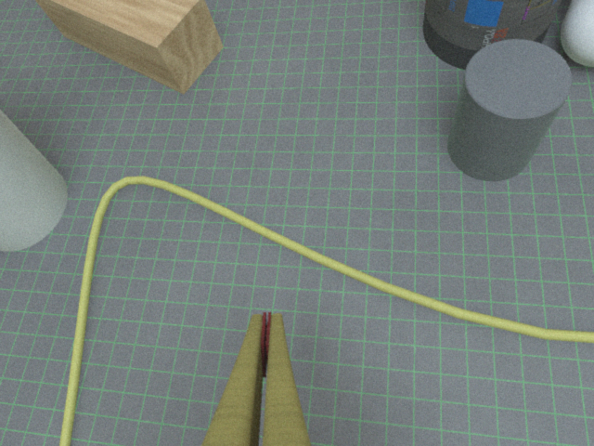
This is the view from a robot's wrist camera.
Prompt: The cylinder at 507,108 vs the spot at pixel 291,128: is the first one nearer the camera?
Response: Yes.

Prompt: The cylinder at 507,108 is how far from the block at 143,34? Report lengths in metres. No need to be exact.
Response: 0.18 metres.

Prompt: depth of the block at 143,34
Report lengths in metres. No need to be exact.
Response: 0.24 metres.

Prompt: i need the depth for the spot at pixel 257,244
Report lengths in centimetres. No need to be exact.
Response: 22 centimetres.

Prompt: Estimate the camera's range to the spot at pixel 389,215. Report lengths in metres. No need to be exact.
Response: 0.22 metres.

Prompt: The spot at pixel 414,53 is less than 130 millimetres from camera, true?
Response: No.

